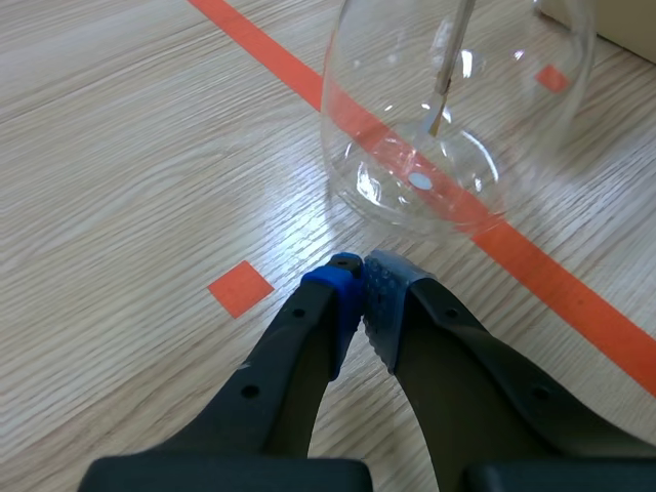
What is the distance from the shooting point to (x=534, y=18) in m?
0.268

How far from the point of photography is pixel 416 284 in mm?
100

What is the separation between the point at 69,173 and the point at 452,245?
18.9cm

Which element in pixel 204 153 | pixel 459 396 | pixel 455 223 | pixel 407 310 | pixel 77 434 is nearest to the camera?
pixel 459 396

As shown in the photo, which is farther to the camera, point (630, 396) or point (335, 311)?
point (630, 396)

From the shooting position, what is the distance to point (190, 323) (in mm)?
158

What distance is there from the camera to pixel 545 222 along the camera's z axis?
182 millimetres

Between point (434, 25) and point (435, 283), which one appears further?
point (434, 25)

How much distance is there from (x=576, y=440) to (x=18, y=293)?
197mm

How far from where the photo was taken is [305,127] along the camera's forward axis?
21.5 centimetres

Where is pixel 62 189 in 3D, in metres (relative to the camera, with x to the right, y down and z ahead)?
(-0.131, -0.032, 0.194)

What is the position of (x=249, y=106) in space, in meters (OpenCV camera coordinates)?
(-0.045, -0.083, 0.224)

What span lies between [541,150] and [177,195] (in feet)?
0.601

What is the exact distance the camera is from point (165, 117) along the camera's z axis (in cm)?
22.0

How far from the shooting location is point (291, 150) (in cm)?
20.6

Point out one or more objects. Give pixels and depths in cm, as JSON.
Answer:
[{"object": "small orange tape square", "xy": [243, 288], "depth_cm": 16.5}]

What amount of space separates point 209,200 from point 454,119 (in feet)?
0.444

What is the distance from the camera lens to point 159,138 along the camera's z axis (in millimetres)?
211
